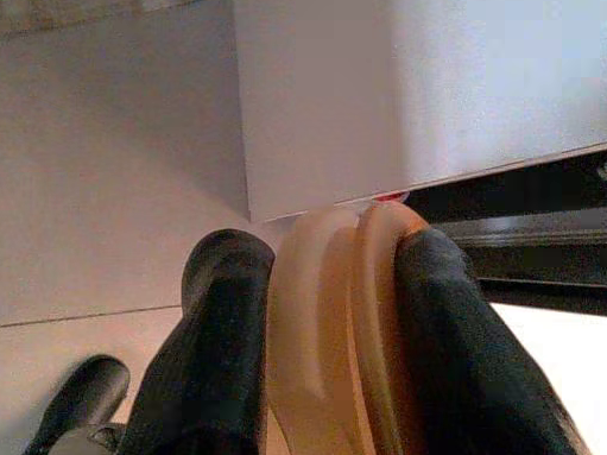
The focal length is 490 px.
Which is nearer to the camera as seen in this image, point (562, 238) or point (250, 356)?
point (250, 356)

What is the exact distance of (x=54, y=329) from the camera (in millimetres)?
601

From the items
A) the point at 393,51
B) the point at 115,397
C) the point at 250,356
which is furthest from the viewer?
the point at 115,397

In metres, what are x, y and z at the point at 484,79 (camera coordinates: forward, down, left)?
(0.258, -0.079, -0.096)

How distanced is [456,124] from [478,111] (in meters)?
0.02

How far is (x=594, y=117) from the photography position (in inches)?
8.17

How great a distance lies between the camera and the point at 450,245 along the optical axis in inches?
3.63

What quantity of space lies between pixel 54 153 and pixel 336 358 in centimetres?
62.4

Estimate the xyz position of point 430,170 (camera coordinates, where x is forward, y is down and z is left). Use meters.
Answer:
(0.305, -0.036, -0.080)

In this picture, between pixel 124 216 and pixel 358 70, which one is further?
pixel 124 216

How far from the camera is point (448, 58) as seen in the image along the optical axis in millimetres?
279

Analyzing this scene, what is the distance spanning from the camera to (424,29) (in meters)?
0.29

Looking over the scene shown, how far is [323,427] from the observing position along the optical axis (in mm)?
67

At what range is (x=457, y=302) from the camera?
2.75 inches

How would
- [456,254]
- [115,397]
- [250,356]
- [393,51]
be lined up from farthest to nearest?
[115,397]
[393,51]
[456,254]
[250,356]

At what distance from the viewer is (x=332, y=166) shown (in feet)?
1.38

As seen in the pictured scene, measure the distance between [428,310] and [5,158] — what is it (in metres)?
0.64

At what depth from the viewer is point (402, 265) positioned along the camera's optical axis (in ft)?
0.27

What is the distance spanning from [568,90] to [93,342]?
1.947 ft

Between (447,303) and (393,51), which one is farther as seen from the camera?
(393,51)

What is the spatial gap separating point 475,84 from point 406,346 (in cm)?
22.9

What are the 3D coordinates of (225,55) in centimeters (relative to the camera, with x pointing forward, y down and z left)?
(65.7, -23.6, 10.7)
